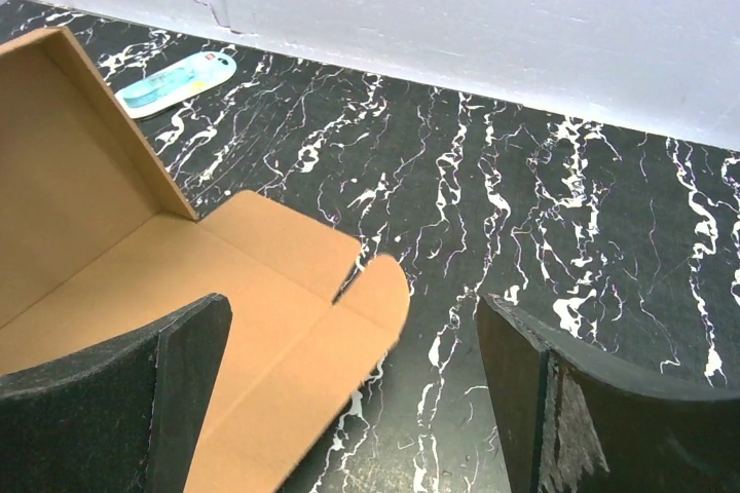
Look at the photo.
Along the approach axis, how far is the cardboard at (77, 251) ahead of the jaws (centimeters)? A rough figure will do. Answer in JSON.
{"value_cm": 18}
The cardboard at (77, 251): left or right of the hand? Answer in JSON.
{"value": "left"}
